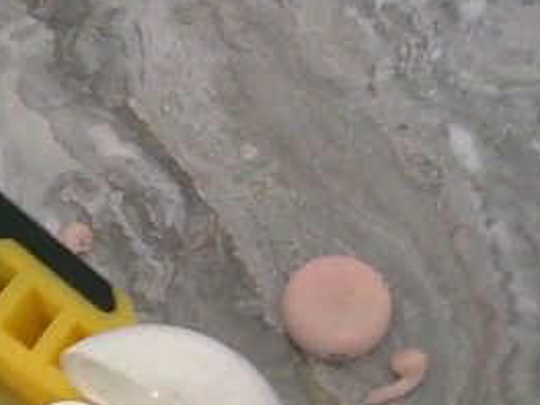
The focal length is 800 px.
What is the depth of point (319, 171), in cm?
43.1
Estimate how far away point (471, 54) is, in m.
0.466
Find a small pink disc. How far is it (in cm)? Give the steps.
Location: (335, 307)
Opposite edges: (282, 308), (393, 308)
Span in pixels = 393 - 282 = 111 px
Physical span ≈ 4.9 cm
Depth = focal length * physical span / span in pixels = 800 * 4.9 / 111 = 35.3 cm
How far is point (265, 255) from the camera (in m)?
0.404
